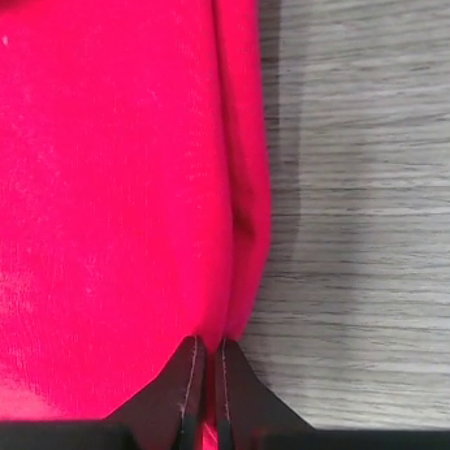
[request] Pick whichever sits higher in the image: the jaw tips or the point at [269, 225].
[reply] the point at [269, 225]
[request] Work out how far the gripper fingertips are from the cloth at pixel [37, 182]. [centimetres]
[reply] 7 centimeters
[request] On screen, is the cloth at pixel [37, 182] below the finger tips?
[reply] no
